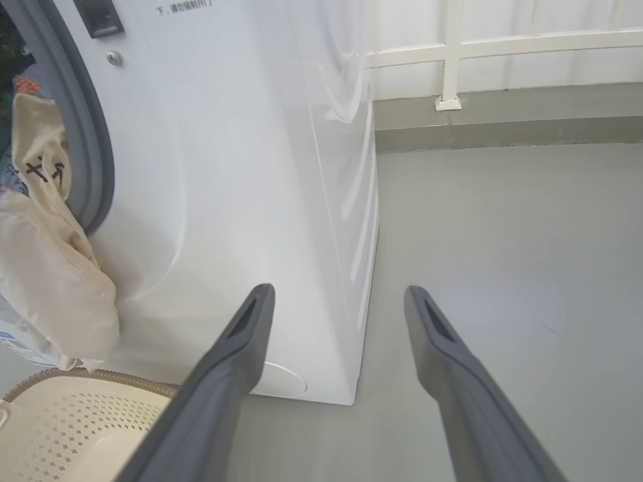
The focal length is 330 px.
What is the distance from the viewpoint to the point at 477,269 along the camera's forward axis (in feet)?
1.825

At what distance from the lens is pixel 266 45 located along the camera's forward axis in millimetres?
148

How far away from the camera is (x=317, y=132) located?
8.57 inches

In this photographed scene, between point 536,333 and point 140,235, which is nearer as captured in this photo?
point 140,235

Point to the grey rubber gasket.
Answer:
[92, 154]

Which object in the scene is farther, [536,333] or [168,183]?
[536,333]

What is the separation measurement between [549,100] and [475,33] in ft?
0.872

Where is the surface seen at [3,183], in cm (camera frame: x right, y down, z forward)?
(-26.6, -4.8, 26.6)

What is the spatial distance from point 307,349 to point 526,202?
57.9 cm

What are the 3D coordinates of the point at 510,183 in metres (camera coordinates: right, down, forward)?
(0.424, -0.128, 0.716)

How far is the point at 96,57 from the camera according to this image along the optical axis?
0.601ft

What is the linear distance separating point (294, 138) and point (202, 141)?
0.052 m

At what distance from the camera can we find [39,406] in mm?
403

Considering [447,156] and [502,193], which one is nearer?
[502,193]

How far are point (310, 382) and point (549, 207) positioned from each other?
0.583 m

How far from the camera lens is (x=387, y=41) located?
2.703 ft

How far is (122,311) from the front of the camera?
348mm

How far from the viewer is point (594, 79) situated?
0.849 m

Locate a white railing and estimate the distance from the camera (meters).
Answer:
[449, 53], 0.789 meters
